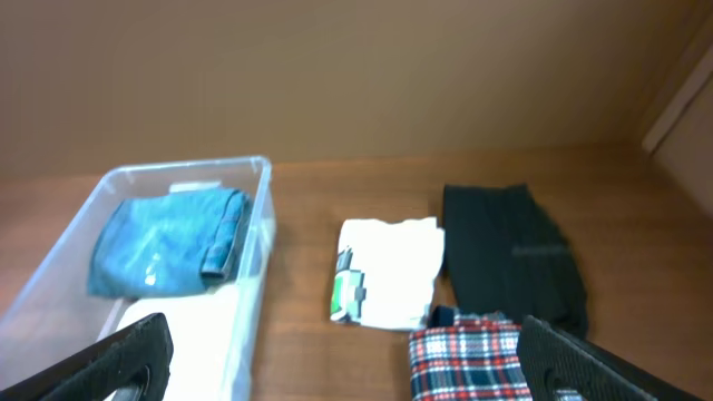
what depth is the spot at (408, 131) at
Use millimeters.
Answer:
730 mm
what depth is the spot at (233, 54) at
Use millimeters.
Answer:
614 mm
what depth is the spot at (593, 111) at
Use millimeters.
Answer:
691 mm
